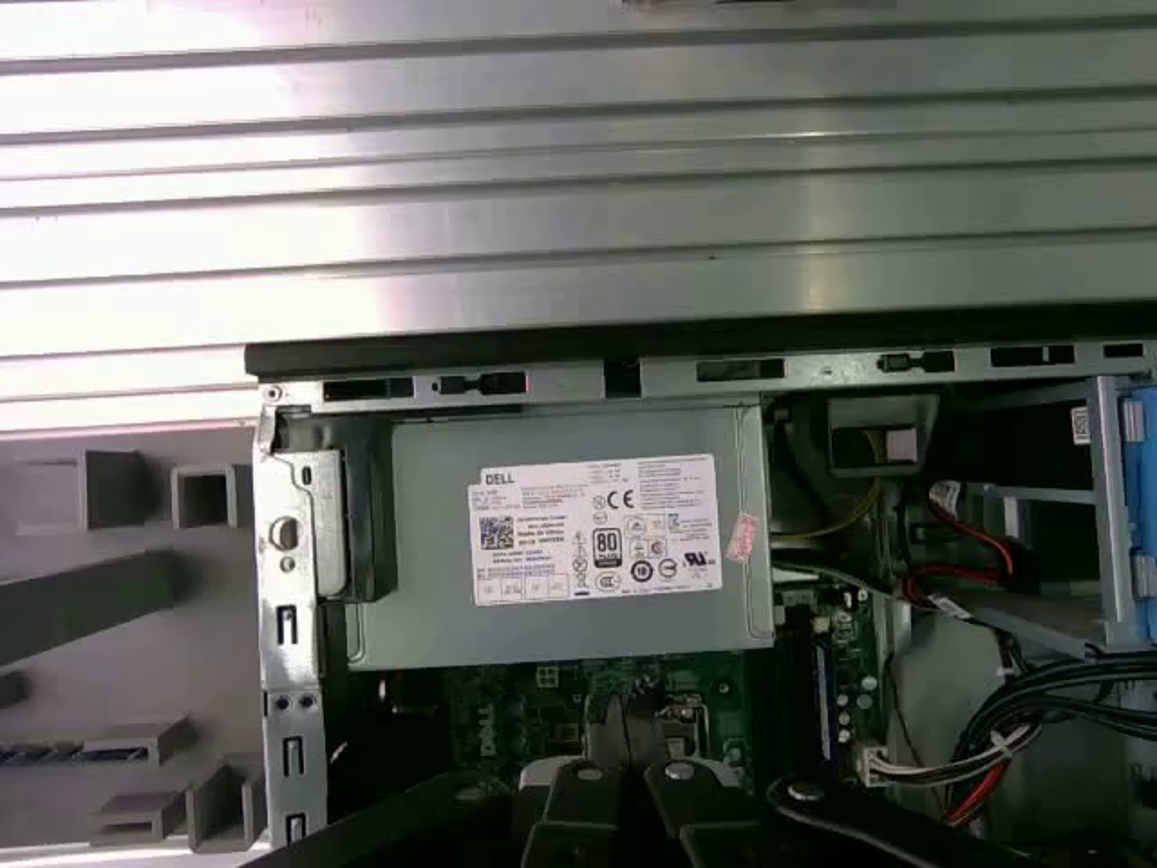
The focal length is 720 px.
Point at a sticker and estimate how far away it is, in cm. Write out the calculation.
Position in the image: (584, 528)
Edge pixels: (472, 537), (717, 522)
Size in the image = √((717 - 472)² + (537 - 522)²) = 245 px
Actual size ≈ 7.7 cm
Depth = focal length · actual size / size in the image = 720 · 7.7 / 245 = 22.6 cm
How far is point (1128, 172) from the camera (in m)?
0.392
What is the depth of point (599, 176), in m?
0.386
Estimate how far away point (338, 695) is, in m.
0.220
